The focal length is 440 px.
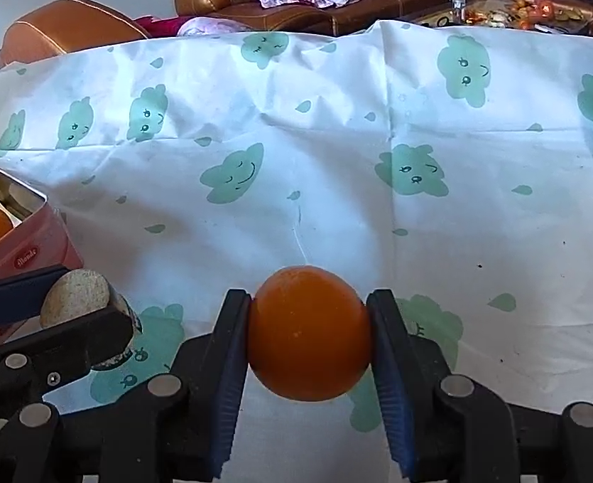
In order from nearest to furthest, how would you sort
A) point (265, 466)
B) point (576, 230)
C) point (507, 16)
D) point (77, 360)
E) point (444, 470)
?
point (444, 470) → point (77, 360) → point (265, 466) → point (576, 230) → point (507, 16)

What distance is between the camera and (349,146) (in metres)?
0.305

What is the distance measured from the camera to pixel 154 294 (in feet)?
0.722

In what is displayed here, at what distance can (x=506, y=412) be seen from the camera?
68 mm

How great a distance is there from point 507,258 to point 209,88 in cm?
28.3

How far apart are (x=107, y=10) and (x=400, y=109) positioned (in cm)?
129.5

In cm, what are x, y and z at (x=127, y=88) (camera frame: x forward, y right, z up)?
(38.3, -16.6, 14.5)

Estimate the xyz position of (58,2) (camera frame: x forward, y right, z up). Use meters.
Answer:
(1.209, -0.860, 0.817)

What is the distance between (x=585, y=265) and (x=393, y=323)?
0.157 m

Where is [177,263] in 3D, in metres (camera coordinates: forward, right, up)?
(0.236, -0.065, -0.013)

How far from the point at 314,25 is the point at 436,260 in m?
2.204

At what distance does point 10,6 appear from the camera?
1720 millimetres

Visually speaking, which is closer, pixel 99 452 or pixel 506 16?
pixel 99 452

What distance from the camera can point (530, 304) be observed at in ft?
0.593

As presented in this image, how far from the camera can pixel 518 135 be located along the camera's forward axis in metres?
0.294

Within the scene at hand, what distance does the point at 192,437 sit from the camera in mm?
71

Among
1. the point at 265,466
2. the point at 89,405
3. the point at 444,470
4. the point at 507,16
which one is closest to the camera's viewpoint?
the point at 444,470

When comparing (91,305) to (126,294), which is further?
(126,294)

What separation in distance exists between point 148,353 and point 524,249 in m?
0.195

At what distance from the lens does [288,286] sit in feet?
0.369

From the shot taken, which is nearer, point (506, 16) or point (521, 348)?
point (521, 348)

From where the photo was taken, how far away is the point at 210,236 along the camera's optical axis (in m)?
0.251

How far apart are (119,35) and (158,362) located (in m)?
1.258
